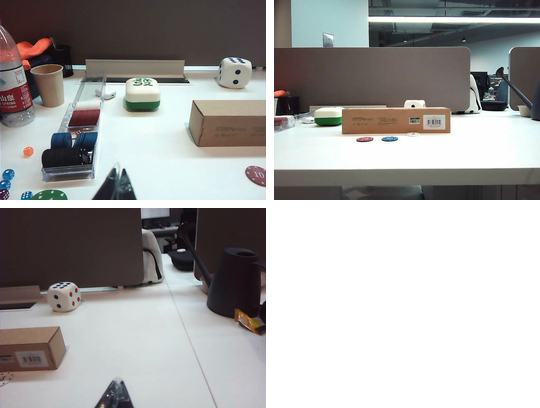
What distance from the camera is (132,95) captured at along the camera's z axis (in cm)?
44.8

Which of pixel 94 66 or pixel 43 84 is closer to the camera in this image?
pixel 43 84

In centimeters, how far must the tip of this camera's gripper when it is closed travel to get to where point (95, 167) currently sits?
23.6

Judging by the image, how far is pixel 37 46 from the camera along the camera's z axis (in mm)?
602

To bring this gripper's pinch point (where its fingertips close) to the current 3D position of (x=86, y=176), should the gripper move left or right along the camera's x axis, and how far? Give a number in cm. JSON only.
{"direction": "left", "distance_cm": 6.9}

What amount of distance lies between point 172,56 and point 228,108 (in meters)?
0.420

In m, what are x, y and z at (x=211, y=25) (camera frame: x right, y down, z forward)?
(0.267, -0.267, 0.677)

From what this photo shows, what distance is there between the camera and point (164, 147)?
0.355 metres

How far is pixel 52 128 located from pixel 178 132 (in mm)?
270

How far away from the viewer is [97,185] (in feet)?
0.926

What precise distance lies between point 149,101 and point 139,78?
0.287 feet

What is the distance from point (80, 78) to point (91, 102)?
0.921 feet

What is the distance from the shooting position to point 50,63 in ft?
1.894

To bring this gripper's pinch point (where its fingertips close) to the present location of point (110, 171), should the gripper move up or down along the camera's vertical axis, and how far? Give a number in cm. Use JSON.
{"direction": "down", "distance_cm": 7.7}

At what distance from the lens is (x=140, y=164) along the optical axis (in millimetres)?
318

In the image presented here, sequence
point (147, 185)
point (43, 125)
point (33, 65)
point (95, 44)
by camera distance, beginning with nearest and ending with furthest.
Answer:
point (147, 185) < point (43, 125) < point (33, 65) < point (95, 44)

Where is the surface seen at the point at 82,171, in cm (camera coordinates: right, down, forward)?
(-8.1, 10.6, 28.6)

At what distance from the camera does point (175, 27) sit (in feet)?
2.230

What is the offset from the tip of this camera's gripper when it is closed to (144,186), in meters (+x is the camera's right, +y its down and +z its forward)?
(0.022, 0.090, 0.186)

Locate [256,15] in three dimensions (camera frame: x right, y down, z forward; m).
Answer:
(0.421, -0.297, 0.662)

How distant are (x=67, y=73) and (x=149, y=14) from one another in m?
0.357

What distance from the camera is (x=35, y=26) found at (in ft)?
2.214

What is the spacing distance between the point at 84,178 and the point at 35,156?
10.9cm

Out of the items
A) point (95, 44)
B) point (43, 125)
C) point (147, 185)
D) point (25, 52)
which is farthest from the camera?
point (95, 44)

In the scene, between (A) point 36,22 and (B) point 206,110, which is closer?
(B) point 206,110

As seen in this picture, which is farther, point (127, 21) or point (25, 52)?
point (127, 21)

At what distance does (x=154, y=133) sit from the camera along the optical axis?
0.394 m
